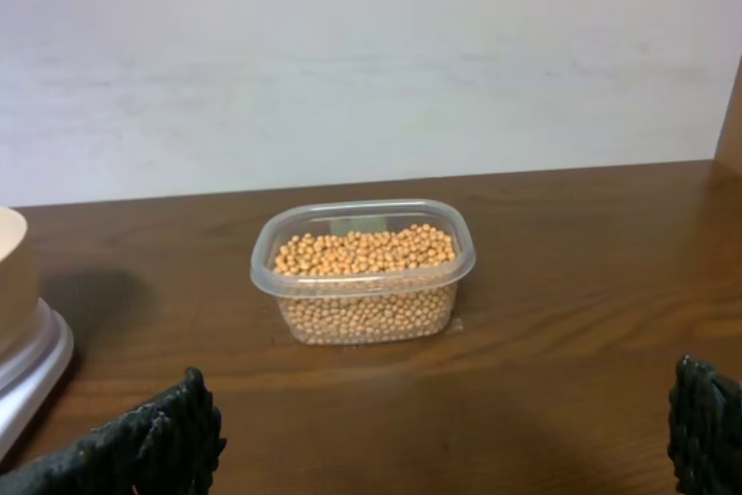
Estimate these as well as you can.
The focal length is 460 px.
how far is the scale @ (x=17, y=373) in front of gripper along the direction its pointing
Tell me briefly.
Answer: Roughly 15.3 centimeters ahead of the tips.
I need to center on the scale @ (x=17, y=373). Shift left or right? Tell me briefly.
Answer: Hmm, left.
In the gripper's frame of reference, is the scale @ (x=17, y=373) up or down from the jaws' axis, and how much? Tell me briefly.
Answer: It's 11.7 centimeters down in the gripper's frame.
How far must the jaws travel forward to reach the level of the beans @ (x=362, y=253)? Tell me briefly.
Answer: Around 25.9 centimeters to go.
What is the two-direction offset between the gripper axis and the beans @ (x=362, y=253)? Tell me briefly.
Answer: Move 5.7 centimeters left and 8.2 centimeters down.
